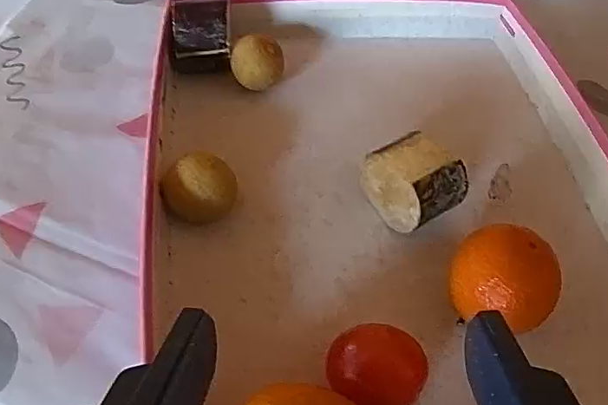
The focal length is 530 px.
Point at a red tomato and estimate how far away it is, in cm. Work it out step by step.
Location: (375, 369)
Edges: (337, 336), (418, 397)
Size in the image = √((418 - 337)² + (397 - 336)²) = 101 px
Real size ≈ 3.0 cm
Depth = focal length × real size / size in the image = 530 × 3.0 / 101 = 15.7 cm
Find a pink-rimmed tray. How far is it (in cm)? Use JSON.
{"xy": [574, 239], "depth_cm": 21.1}
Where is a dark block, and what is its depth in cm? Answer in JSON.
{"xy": [200, 35], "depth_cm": 22.5}
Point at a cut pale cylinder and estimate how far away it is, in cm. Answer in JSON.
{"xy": [415, 179], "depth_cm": 18.1}
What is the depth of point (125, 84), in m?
0.24
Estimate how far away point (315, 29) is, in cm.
27.2
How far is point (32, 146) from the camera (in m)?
0.21
